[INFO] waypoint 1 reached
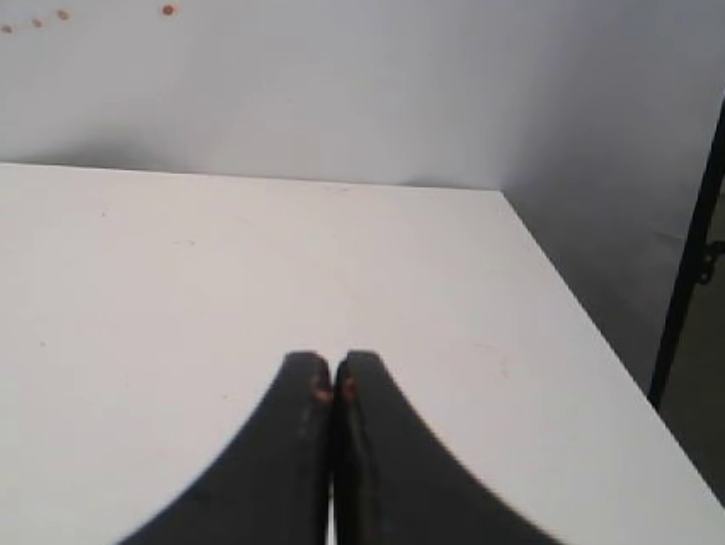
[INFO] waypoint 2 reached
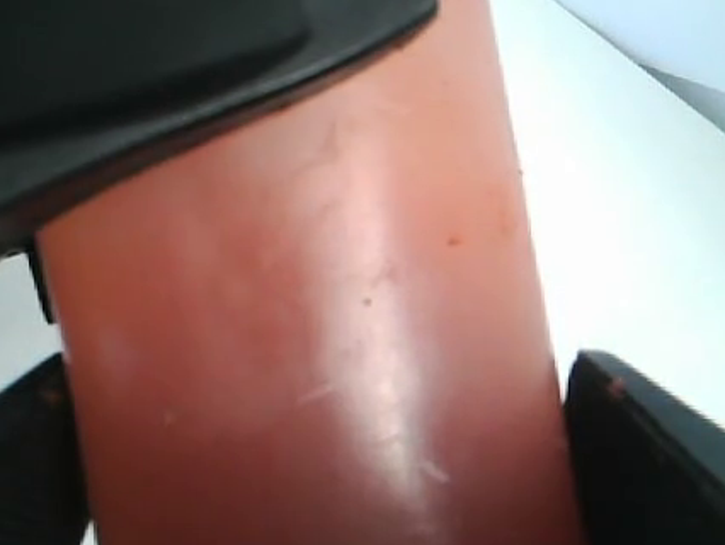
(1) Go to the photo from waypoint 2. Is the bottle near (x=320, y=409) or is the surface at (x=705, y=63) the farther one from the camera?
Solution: The surface at (x=705, y=63)
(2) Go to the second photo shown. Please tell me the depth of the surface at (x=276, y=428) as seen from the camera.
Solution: 9.0 centimetres
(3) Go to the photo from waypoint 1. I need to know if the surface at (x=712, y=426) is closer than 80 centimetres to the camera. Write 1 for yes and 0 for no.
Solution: 0
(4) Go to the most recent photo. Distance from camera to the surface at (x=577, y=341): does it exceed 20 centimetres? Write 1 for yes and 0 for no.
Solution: 1
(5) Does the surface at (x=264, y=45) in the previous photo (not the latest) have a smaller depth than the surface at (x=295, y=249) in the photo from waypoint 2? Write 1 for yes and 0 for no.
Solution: 0
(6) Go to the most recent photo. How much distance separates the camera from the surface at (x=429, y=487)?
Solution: 8.1 centimetres
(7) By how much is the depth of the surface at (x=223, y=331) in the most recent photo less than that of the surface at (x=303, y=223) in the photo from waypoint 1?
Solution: 57.6 centimetres
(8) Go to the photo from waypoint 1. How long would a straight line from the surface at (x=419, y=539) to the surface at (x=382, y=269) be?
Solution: 54.1 centimetres
